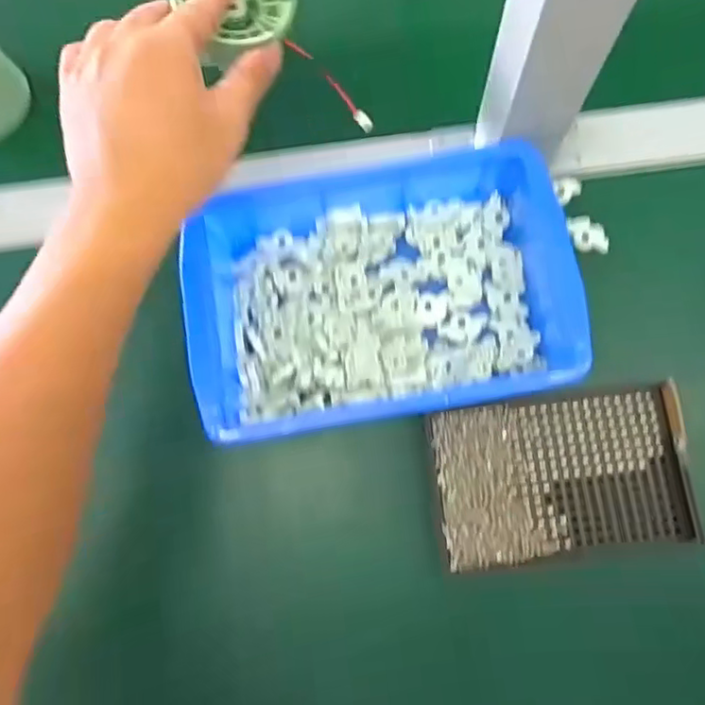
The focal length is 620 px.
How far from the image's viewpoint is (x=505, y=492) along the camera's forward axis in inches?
13.72

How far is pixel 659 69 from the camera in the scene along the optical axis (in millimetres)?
1006

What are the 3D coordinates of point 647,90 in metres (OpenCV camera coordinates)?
(0.523, -0.466, 1.037)

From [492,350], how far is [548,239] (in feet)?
0.236

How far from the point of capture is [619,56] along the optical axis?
3.417 ft

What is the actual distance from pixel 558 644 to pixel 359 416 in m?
0.250

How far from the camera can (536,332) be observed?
36.0 cm

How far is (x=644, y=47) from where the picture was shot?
101.0 cm

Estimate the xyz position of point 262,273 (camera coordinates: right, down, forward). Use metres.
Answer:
(-0.055, -0.050, 0.381)

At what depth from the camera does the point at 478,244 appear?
1.239 ft

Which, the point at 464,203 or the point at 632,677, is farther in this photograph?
the point at 632,677

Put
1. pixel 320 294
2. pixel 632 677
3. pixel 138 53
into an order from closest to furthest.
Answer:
1. pixel 138 53
2. pixel 320 294
3. pixel 632 677

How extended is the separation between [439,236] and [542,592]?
10.62 inches

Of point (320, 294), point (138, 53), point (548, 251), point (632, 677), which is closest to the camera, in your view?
point (138, 53)

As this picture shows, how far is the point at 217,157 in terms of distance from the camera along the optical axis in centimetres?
29.7

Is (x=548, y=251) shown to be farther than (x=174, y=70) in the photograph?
Yes

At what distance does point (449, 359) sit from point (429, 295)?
4.2 centimetres

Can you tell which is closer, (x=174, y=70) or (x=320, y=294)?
(x=174, y=70)

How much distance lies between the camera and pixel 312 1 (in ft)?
2.391

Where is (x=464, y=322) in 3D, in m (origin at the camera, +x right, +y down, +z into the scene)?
(0.068, -0.020, 0.372)

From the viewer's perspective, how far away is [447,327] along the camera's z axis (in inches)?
14.66

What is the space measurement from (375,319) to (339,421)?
0.068m

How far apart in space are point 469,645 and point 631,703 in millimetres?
109
